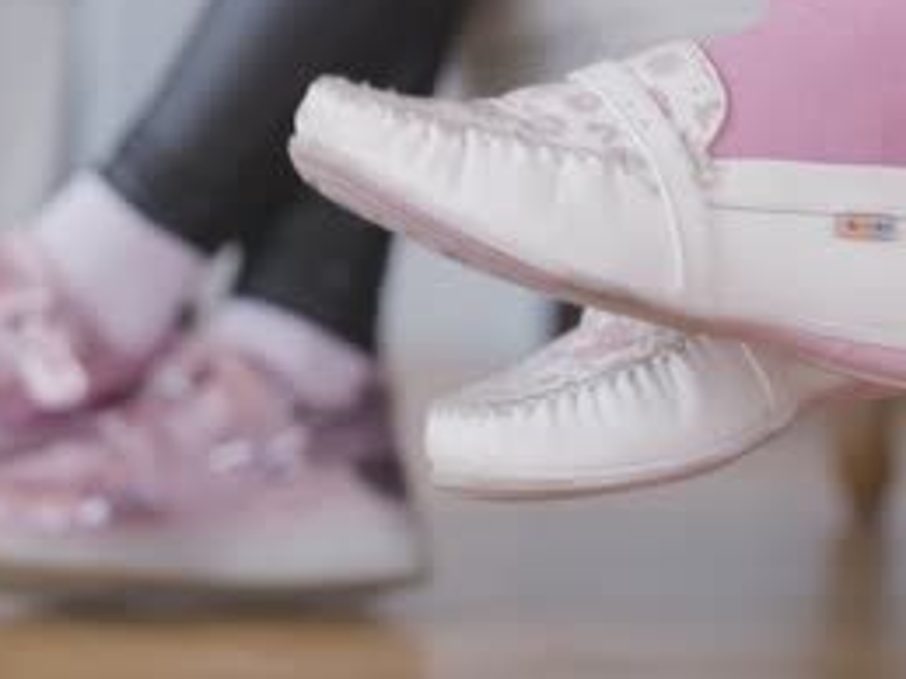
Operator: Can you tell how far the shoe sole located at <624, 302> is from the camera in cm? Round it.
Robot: ~83 centimetres
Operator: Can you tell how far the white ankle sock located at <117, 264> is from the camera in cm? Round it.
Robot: ~115 centimetres
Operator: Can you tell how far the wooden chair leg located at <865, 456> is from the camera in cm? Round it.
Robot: ~149 centimetres
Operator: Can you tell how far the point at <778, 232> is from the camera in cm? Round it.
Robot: ~84 centimetres
